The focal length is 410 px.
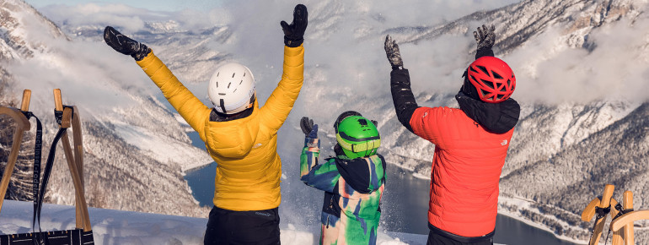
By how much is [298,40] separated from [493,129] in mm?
2434

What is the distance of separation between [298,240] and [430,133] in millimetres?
5030

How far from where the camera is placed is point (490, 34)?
618cm

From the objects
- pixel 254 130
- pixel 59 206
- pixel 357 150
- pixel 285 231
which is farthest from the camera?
pixel 59 206

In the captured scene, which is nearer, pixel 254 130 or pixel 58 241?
pixel 254 130

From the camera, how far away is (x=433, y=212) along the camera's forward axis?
17.5 feet

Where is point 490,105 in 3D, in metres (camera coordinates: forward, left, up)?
(4.65, -1.88, 0.20)

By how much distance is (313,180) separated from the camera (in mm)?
5488

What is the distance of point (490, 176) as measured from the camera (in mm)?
5070

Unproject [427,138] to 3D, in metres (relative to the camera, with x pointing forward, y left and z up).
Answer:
(5.02, -1.27, -0.20)

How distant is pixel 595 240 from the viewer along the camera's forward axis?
5.83m

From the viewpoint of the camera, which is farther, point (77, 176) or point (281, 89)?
point (77, 176)

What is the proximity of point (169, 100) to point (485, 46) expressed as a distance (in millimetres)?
4499

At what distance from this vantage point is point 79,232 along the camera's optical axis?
6043 mm

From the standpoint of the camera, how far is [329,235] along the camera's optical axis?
19.0 feet

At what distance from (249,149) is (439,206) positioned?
8.28 feet

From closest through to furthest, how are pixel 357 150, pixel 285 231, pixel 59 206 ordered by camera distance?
1. pixel 357 150
2. pixel 285 231
3. pixel 59 206

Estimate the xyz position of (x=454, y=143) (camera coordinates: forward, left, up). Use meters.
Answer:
(4.86, -1.54, -0.24)

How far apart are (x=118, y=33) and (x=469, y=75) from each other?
3.97m

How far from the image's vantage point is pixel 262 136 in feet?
15.2

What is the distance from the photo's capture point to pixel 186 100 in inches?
185

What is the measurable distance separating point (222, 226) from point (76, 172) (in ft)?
8.57
